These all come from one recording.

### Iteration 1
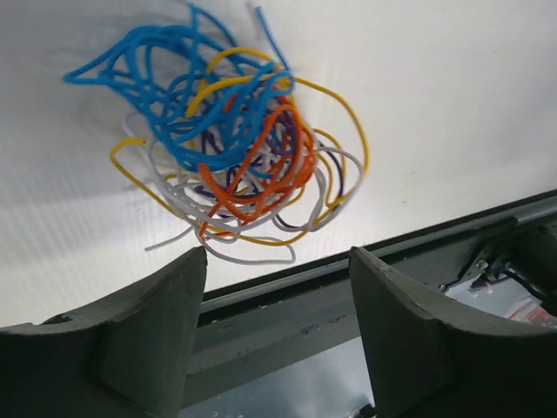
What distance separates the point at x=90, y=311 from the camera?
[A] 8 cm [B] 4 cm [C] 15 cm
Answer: A
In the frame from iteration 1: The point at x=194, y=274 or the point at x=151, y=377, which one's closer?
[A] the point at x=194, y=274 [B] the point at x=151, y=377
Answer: B
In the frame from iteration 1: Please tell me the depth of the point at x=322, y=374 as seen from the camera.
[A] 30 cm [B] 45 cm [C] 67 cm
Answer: B

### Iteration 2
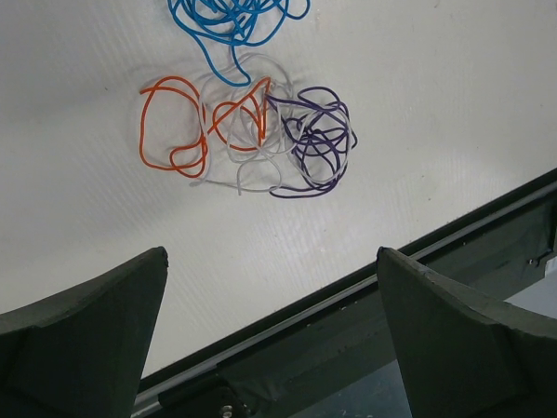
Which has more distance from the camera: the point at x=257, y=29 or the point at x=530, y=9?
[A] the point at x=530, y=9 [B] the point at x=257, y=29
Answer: A
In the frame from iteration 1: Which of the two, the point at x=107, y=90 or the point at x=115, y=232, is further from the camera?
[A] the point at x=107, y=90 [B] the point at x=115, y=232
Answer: B
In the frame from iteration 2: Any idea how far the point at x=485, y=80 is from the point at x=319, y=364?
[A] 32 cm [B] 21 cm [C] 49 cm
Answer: A
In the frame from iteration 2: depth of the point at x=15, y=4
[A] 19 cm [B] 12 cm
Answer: A
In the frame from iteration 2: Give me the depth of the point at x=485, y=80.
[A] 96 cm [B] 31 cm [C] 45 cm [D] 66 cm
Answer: B
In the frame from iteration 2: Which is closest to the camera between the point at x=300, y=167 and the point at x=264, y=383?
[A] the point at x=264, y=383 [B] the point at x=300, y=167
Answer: B
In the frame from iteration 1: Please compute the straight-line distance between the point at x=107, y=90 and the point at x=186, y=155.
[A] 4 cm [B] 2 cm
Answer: A
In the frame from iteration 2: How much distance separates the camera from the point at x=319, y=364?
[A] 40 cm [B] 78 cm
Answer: A
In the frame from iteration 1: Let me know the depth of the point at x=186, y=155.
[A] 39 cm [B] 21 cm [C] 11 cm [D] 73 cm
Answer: C
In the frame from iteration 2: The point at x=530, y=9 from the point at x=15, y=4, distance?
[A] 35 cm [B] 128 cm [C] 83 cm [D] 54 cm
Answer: A
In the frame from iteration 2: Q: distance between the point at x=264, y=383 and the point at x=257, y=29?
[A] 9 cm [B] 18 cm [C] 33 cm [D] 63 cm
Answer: C
